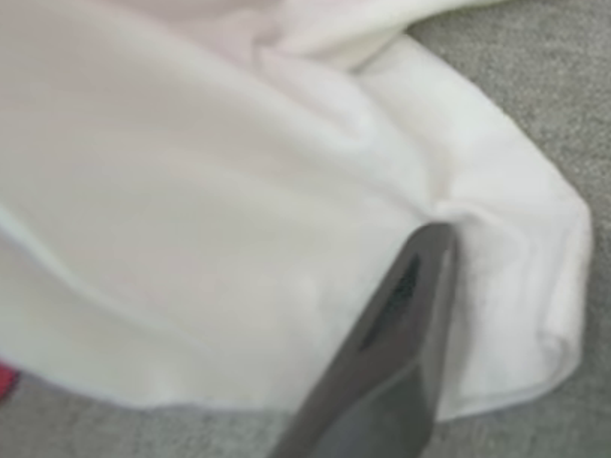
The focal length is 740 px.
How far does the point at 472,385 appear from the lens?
9.6cm

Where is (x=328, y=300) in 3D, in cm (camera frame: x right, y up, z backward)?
(0.4, -1.0, -10.9)

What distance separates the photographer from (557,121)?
9.9 cm

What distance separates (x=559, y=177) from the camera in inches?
3.84

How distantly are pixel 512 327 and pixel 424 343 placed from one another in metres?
0.019

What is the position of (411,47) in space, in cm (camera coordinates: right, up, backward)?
(1.6, 2.8, -11.6)

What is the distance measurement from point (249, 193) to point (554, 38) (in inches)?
1.98

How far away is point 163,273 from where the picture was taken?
11.3 cm

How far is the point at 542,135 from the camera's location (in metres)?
0.100

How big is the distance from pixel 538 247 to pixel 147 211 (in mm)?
55

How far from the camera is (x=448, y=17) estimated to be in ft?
0.383

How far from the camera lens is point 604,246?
0.304 feet

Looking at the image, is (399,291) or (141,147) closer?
(399,291)

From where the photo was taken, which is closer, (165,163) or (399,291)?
(399,291)

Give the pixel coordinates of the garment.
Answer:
(44, 98)

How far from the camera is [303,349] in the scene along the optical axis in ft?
0.354

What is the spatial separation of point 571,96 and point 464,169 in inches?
0.74
